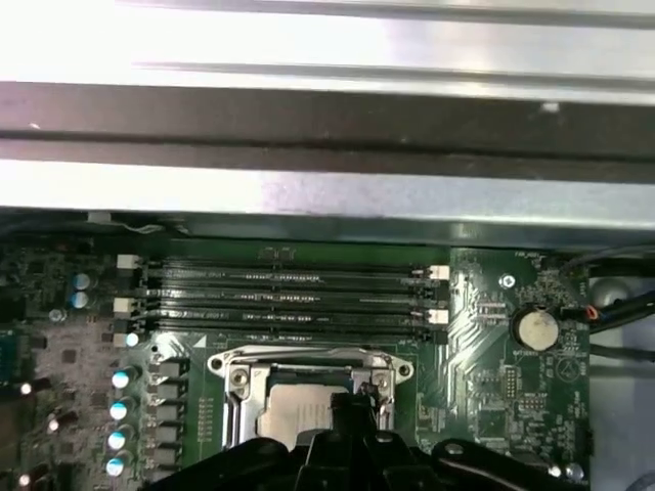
Prompt: Estimate how far from the lens the coin battery at (534, 327) is. Measure in cm.
Response: The coin battery at (534, 327) sits about 20.2 centimetres away.

Prompt: Are the camera and the pale square cpu at (292, 412) less than 10 centimetres apart? (Y/N)
Response: N.

Prompt: Estimate the distance between the camera and pixel (148, 256). Measure in cm.
Response: It's 20.4 centimetres away.

Prompt: Find the distance between pixel (466, 302) and the camera. Measure in cm.
Response: Depth: 20.8 centimetres.

Prompt: From pixel (466, 302), how far is the coin battery at (534, 327)? Measure in cm.
Response: Around 3.5 centimetres.

